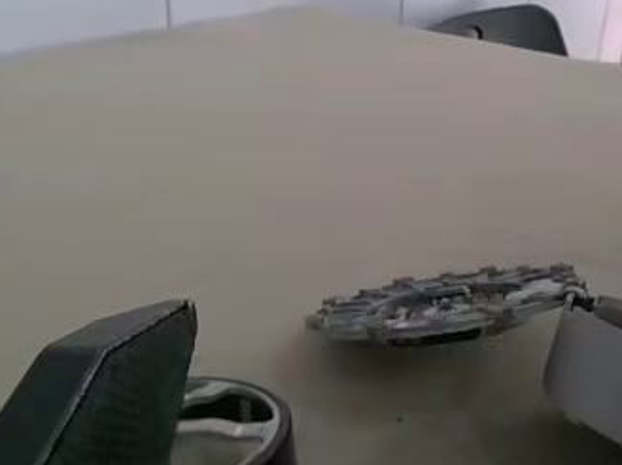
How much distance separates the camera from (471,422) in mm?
213

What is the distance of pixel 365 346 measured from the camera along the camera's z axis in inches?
9.93

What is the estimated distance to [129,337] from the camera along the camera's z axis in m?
0.082

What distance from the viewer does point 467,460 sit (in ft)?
0.649

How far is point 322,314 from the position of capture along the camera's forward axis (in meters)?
0.252

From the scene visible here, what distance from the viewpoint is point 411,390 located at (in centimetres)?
22.8

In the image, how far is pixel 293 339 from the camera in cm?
25.7
